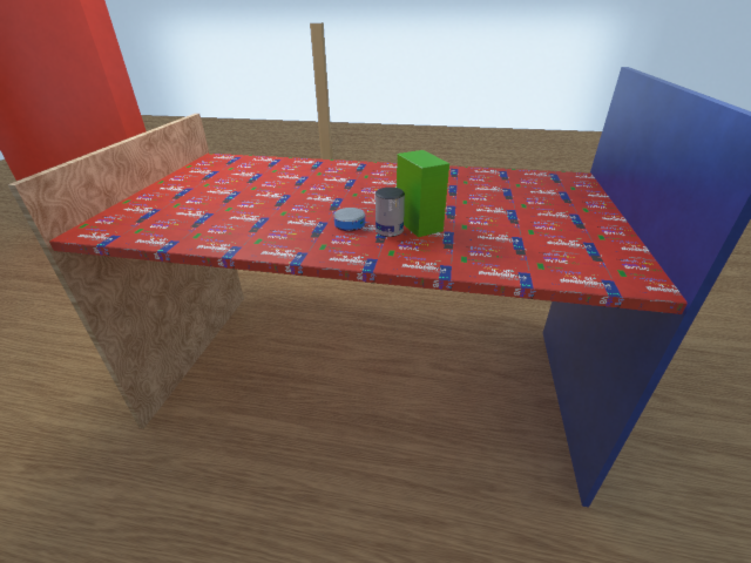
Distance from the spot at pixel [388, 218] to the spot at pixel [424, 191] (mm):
109
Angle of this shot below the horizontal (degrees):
34
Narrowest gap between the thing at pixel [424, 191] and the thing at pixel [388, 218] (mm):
13
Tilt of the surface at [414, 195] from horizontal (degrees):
90
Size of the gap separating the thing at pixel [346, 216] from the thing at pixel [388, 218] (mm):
34
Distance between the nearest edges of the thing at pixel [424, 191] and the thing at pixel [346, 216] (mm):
90
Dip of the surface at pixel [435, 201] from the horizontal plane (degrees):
90
